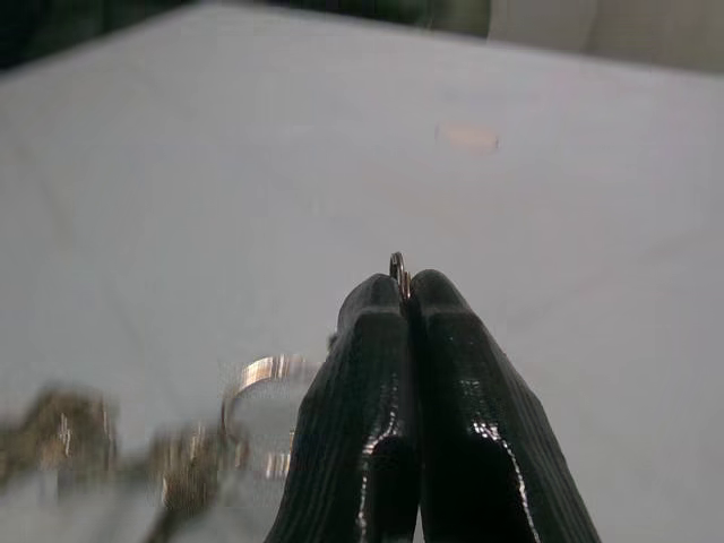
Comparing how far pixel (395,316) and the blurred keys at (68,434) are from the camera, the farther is the blurred keys at (68,434).
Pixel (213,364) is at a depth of 15.9 centimeters.
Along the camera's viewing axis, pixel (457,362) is 6.6 centimeters out.
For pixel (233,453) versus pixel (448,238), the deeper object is pixel (448,238).
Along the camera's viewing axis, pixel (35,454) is 12.6 centimeters out.
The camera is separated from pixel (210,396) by 14.8 centimeters.
